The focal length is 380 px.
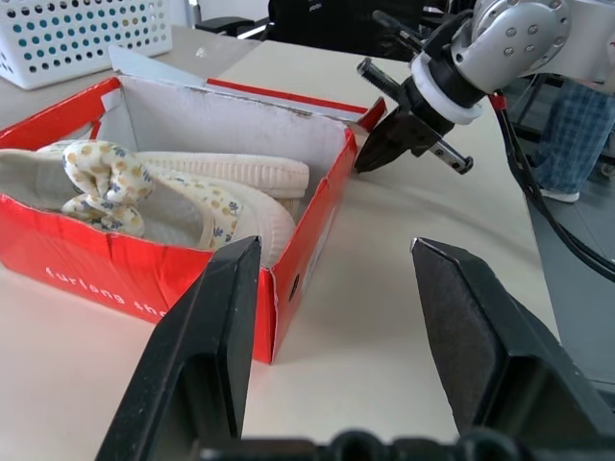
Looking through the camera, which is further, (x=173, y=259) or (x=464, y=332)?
(x=173, y=259)

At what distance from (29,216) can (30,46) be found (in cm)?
37.5

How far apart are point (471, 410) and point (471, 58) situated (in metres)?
0.24

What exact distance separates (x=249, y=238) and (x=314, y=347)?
5.64 inches

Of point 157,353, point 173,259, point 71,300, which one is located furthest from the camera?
point 71,300

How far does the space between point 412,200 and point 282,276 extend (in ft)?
0.67

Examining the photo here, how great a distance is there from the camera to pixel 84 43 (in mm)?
485

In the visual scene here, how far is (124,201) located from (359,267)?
0.530 feet

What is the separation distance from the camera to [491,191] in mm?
364

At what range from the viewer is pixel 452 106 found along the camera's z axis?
272mm

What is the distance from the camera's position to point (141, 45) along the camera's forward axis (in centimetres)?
54.7

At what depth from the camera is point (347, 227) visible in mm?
310

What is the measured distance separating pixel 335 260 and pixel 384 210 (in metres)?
0.08

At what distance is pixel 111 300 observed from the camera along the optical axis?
0.23 metres

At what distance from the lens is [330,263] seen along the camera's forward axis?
0.28m

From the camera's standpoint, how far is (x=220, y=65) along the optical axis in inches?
23.29

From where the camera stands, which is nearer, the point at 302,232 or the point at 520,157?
the point at 302,232

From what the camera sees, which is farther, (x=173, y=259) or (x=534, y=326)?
(x=173, y=259)

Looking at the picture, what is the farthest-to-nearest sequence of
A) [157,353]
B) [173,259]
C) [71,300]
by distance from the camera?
[71,300]
[173,259]
[157,353]

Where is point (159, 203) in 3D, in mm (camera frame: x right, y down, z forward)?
(-88, -17, 225)

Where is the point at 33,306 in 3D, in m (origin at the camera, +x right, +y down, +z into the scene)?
(-0.168, 0.047, 0.229)

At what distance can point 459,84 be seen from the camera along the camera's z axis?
26.2 centimetres

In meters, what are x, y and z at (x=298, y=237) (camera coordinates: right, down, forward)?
(-0.005, 0.003, 0.200)
